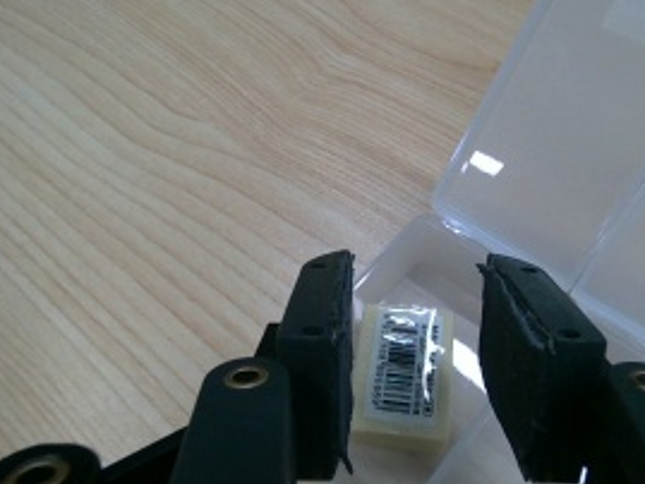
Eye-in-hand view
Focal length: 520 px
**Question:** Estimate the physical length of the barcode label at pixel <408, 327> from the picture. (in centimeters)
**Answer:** 2.7 centimeters or so.

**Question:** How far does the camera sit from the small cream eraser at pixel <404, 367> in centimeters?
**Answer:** About 12.2 centimeters.

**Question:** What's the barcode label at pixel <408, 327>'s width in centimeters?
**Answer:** It's about 1.5 centimeters across.

